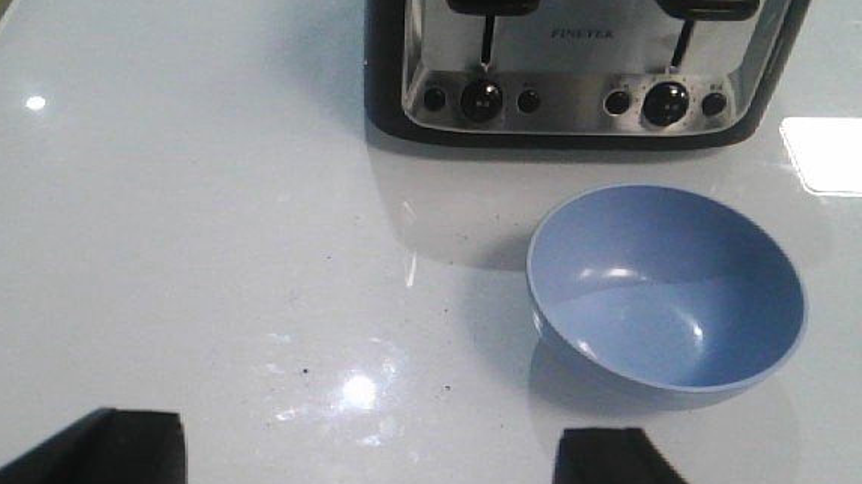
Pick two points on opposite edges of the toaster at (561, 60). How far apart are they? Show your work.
Physical size ~ 25.0 cm
Edge pixels: (364, 60), (784, 60)
Size in the image = 784 - 364 = 420 px
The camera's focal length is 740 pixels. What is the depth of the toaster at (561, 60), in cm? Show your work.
Depth = focal length * physical size / size in the image = 740 * 25.0 / 420 = 44.0 cm
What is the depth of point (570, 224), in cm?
40.6
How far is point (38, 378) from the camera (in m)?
0.402
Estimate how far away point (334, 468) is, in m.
0.366
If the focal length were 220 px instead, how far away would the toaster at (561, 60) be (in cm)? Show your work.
Depth = focal length * physical size / size in the image = 220 * 25.0 / 420 = 13.1 cm
